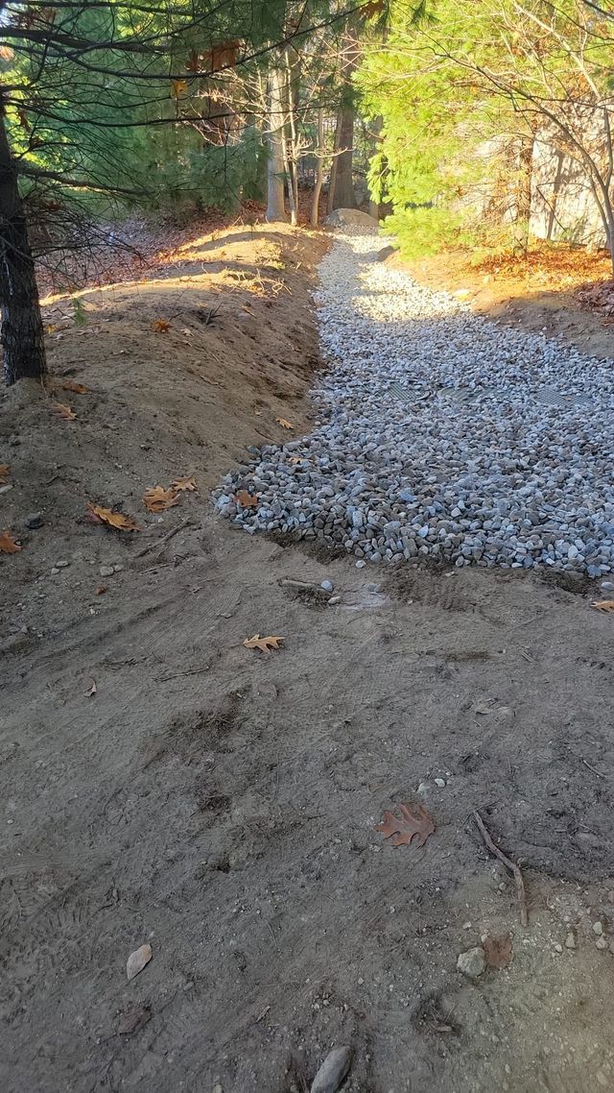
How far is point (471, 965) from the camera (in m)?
1.919
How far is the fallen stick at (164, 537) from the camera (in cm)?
423.8
